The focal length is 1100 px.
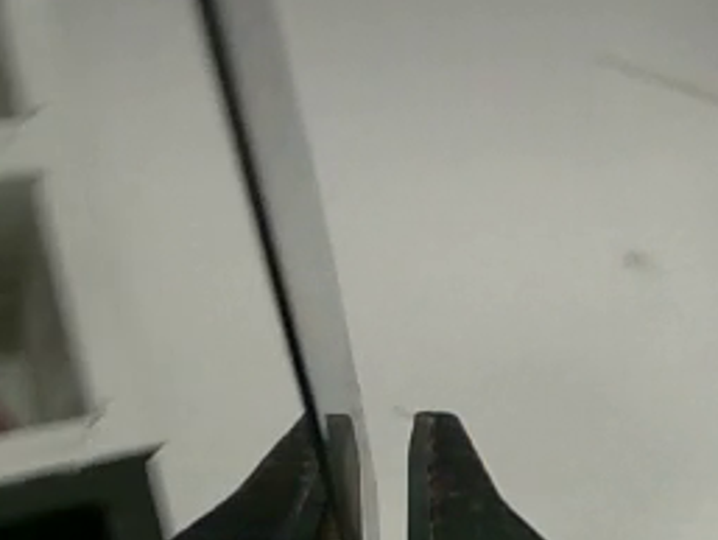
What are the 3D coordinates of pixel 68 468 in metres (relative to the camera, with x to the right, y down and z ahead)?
(-0.076, 0.052, 0.290)

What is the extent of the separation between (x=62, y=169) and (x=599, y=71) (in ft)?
1.211

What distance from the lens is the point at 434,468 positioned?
0.383 feet

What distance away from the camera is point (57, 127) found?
32.8 cm

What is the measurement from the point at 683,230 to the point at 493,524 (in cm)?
51.2

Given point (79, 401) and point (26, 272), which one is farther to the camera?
point (26, 272)

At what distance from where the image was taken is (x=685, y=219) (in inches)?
23.14

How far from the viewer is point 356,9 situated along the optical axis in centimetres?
55.9

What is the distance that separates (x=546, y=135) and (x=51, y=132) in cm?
31.2

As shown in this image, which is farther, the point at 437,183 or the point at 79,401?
the point at 437,183

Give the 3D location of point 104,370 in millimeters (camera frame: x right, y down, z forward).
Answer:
(-70, 28, 304)

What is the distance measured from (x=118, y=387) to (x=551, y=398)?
0.262m

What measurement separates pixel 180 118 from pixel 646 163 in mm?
256

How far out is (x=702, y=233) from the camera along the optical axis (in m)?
0.588

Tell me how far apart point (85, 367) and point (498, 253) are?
0.273 meters

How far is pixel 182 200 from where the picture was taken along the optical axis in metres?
0.482

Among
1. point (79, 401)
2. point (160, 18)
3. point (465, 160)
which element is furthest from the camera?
point (465, 160)

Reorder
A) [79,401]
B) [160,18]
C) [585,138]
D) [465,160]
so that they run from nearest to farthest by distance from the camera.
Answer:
[79,401] → [160,18] → [465,160] → [585,138]

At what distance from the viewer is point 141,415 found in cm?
30.3

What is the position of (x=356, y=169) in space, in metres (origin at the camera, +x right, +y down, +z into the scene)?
(-0.001, -0.047, 0.521)

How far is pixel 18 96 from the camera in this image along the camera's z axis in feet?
1.074

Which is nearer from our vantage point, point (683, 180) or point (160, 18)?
point (160, 18)

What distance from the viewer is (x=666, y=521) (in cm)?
50.7
